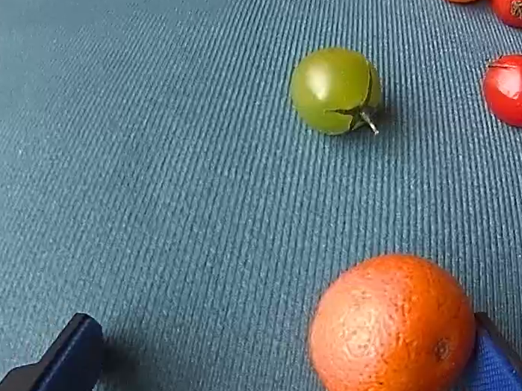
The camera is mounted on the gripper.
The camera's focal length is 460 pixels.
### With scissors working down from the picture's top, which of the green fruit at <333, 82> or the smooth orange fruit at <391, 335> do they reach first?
the green fruit

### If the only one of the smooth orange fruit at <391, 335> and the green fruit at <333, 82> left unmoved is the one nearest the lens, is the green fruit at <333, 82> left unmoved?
no

